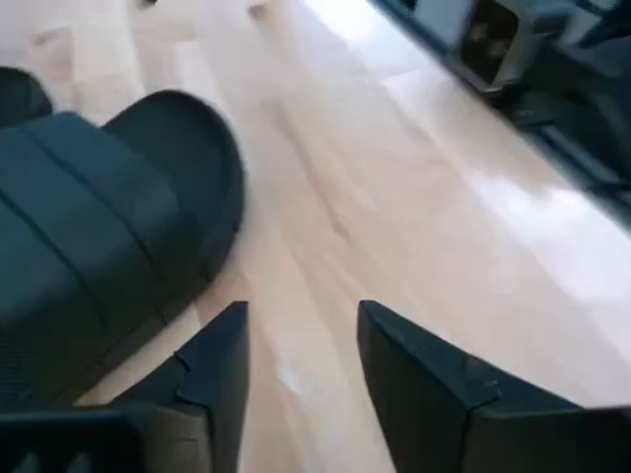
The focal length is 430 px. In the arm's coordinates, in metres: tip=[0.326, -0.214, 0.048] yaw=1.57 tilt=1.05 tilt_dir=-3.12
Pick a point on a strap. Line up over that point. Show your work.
Strap: pixel (11, 214)
Going straight down, the gripper lands at: (299, 391)
Error right in the picture ≈ -0.100 m
Error up in the picture ≈ 0.048 m
Picture right, in the arm's axes = (cos(yaw), sin(yaw)) = (cos(1.57), sin(1.57)) = (0.001, 1.000)
Picture up, in the arm's axes = (-sin(yaw), cos(yaw)) = (-1.000, 0.001)
Move = error right × picture right + error up × picture up = -0.100 × (0.001, 1.000) + 0.048 × (-1.000, 0.001) = (-0.048, -0.100) m
Target = tip + move = (0.326, -0.214) + (-0.048, -0.100) = (0.278, -0.314) m
Distance to move = √((-0.048)² + (-0.100)²) = 0.111 m
Lined up before the move (within 0.02 m)? 0.111 ≥ 0.02, so no
